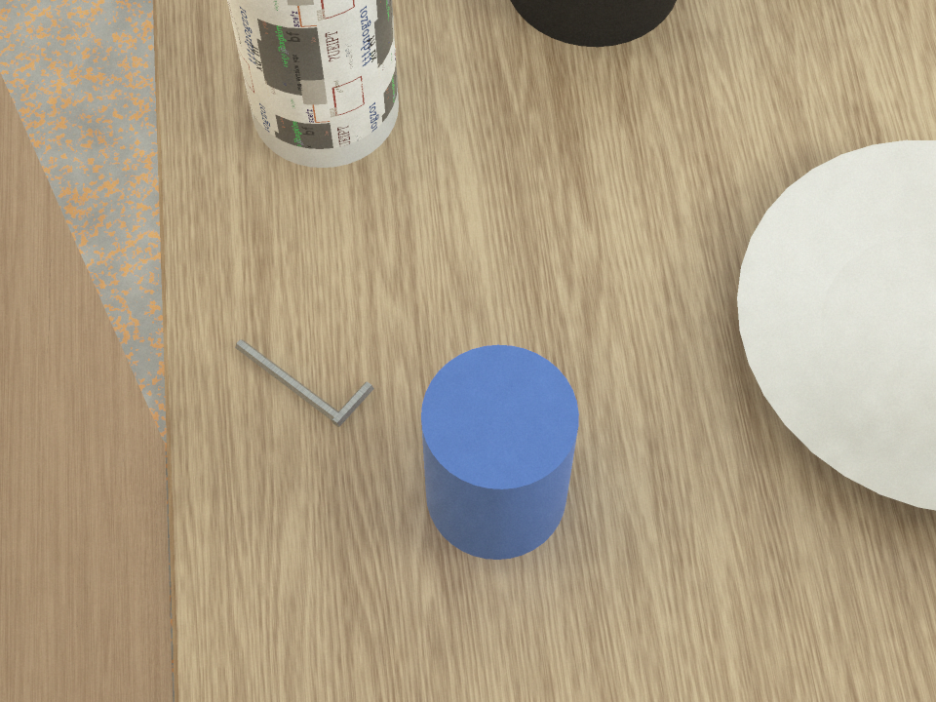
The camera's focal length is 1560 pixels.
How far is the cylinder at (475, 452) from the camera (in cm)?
55.1
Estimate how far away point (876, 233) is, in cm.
67.5
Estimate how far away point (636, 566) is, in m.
0.614
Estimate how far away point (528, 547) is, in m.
0.611
